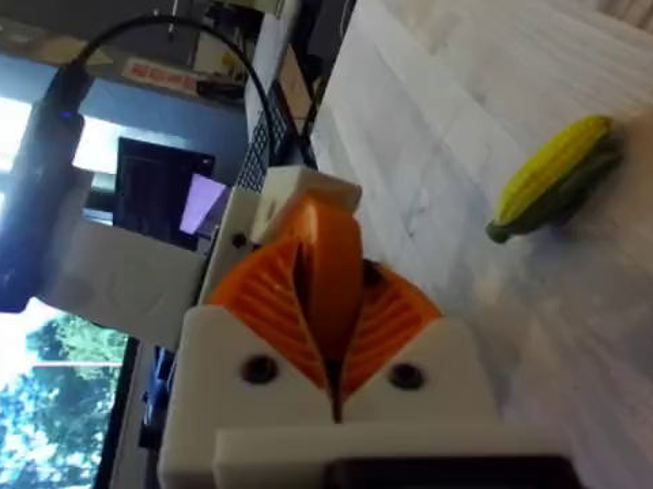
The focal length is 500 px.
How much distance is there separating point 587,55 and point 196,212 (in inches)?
76.28

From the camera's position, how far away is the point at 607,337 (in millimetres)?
252

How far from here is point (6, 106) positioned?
333.5 centimetres

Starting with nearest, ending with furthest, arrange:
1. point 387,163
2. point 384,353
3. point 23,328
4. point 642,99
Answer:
point 384,353, point 642,99, point 387,163, point 23,328

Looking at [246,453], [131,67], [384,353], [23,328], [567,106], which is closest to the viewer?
[246,453]

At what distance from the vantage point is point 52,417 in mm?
3649

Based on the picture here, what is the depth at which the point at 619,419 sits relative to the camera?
9.38 inches

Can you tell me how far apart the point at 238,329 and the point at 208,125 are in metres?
3.140

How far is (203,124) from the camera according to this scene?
3.105 meters

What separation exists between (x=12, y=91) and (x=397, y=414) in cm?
354.8

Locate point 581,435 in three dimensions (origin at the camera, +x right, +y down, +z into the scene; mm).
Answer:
(131, 98, 257)

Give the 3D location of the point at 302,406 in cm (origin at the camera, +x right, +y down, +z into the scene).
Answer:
(-0.6, 4.3, 13.1)

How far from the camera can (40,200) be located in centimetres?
27.1

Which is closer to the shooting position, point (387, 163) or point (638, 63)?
point (638, 63)

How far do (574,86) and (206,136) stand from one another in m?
3.058

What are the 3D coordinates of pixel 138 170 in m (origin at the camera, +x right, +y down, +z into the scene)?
(-0.714, -0.282, 1.879)

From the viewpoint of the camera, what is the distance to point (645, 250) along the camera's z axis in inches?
9.41

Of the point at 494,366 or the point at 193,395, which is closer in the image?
the point at 193,395

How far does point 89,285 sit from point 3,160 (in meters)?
4.026

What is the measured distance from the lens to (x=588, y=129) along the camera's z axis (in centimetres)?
26.0

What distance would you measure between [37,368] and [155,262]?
4.089 meters

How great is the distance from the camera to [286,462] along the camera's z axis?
0.110 metres

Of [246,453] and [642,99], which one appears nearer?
[246,453]
